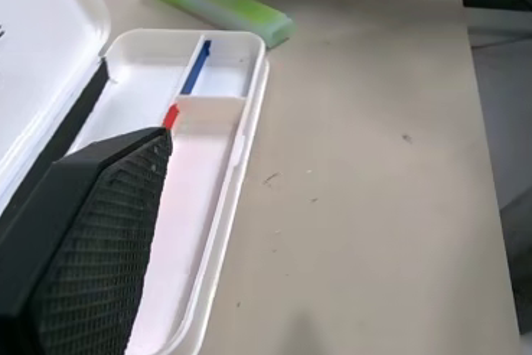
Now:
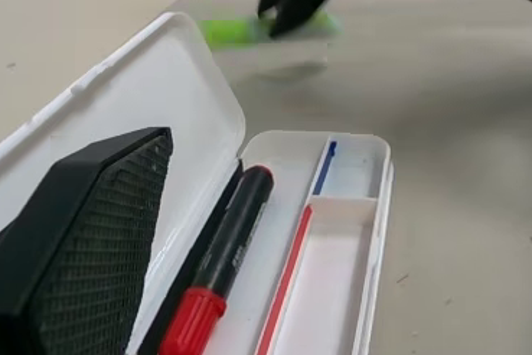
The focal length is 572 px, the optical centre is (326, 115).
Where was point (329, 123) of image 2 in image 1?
[202, 19]
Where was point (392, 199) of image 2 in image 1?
[265, 98]
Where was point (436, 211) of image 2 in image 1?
[308, 110]
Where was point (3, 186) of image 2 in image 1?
out of view
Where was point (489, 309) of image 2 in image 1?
[350, 204]
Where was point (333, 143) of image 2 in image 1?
[207, 42]
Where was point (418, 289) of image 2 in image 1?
[283, 187]
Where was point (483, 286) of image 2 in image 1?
[347, 183]
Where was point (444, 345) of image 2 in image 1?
[303, 240]
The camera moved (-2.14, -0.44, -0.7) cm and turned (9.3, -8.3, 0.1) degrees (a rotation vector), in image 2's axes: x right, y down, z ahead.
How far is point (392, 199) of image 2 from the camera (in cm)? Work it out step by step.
Match in image 1: (265, 98)
Lens distortion: small
With the camera's turn undone = (265, 98) rotated by (-9.3, 8.3, -0.1) degrees = (348, 191)
Disparity in x = 348 − 392 = -44 px
Pixels from centre = 348 − 326 = 22 px
Depth = (focal length × move right − pixels from centre × move ahead) ÷ disparity = (572 × (-2.14) − 22 × (-0.7)) ÷ (-44) = (-1224.08 − (-15.4)) ÷ (-44) = -1208.68 ÷ (-44) = 27.5 cm
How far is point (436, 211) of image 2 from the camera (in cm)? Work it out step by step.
Match in image 1: (308, 110)
Lens distortion: small
With the camera's turn undone = (308, 110) rotated by (-9.3, 8.3, -0.1) degrees = (392, 204)
Disparity in x = 392 − 436 = -44 px
Pixels from centre = 392 − 326 = 66 px
Depth = (focal length × move right − pixels from centre × move ahead) ÷ disparity = (572 × (-2.14) − 66 × (-0.7)) ÷ (-44) = (-1224.08 − (-46.2)) ÷ (-44) = -1177.88 ÷ (-44) = 26.8 cm
